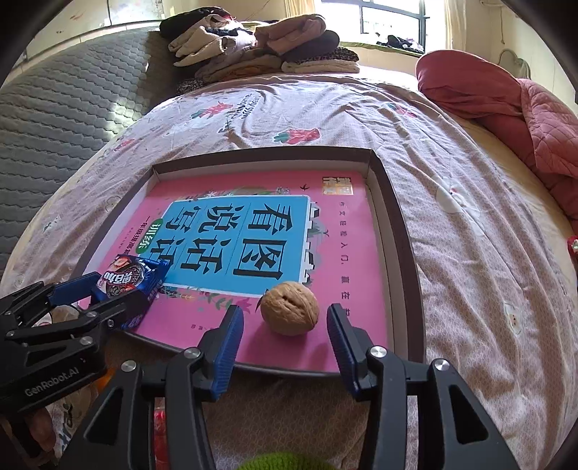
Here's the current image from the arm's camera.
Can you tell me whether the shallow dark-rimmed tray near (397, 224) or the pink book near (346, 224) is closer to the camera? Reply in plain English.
Comparing how far the shallow dark-rimmed tray near (397, 224) and the pink book near (346, 224) are from the camera, the nearer is the shallow dark-rimmed tray.
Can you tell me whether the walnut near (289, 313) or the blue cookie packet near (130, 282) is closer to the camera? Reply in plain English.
Comparing how far the walnut near (289, 313) and the blue cookie packet near (130, 282) are from the camera, the nearer is the walnut.
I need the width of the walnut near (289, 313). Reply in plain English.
The width of the walnut near (289, 313) is 0.031 m.
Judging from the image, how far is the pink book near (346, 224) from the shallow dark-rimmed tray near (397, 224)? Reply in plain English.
A string stretched from the pink book near (346, 224) to the shallow dark-rimmed tray near (397, 224) would measure 0.046 m.
